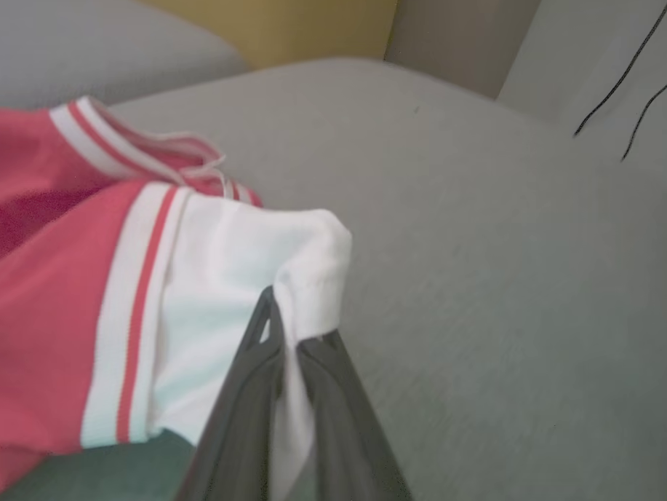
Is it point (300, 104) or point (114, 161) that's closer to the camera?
Point (114, 161)

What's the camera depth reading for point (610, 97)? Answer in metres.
Roughly 0.889 m

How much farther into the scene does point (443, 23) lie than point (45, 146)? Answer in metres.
Roughly 0.615 m

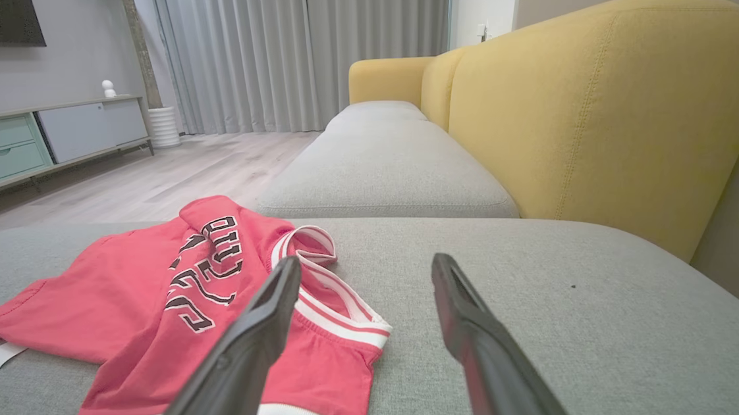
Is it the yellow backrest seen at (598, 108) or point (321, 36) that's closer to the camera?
The yellow backrest seen at (598, 108)

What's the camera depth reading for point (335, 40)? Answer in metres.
Roughly 3.540 m

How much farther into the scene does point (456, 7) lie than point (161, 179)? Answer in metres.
Roughly 0.952 m

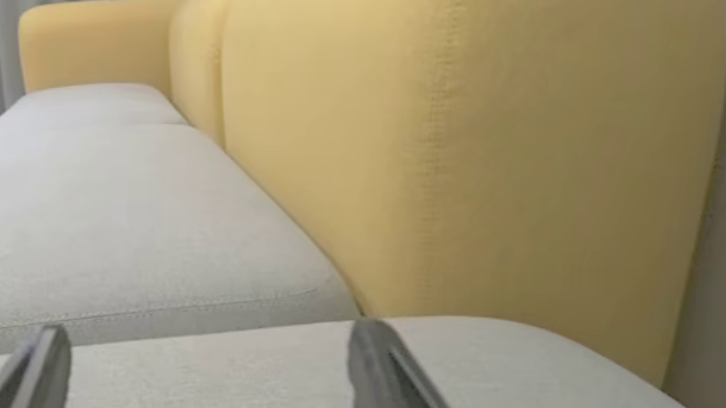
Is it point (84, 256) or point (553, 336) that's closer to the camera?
Point (553, 336)

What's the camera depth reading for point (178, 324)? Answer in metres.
Roughly 0.622 m

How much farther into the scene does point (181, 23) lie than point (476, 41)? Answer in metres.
Roughly 1.747 m

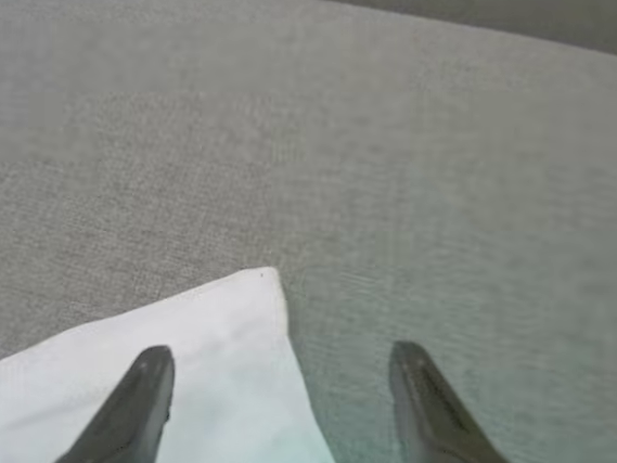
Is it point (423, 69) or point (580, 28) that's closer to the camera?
Point (423, 69)

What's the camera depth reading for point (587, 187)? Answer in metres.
Roughly 0.191 m

